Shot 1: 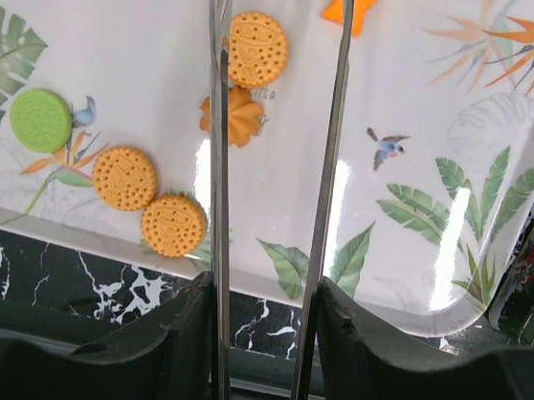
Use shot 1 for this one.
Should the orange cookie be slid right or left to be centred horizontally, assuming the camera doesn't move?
right

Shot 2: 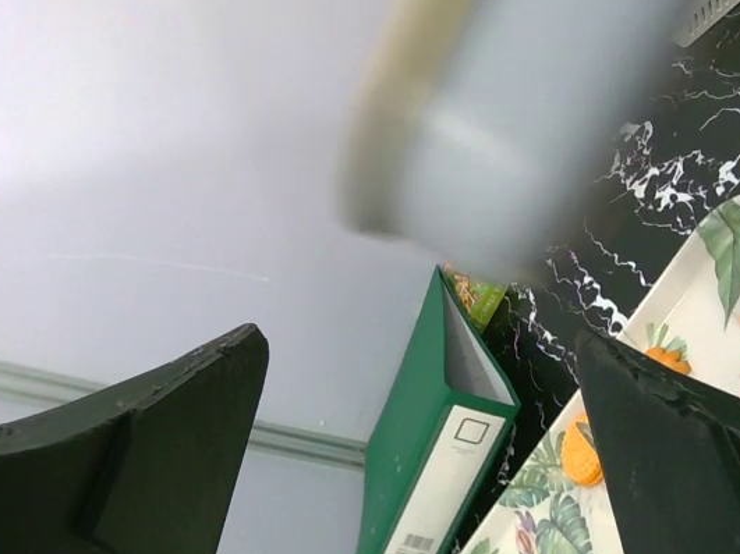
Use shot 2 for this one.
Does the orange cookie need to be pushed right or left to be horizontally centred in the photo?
left

